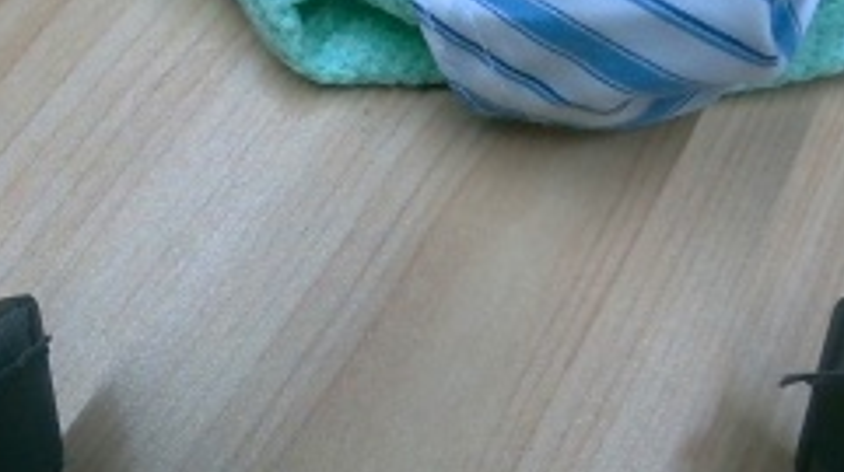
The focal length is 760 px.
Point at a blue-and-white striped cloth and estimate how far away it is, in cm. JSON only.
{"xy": [600, 19], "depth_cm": 9.3}
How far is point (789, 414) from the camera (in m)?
0.099
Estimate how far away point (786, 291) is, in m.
0.106
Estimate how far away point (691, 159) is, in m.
0.114
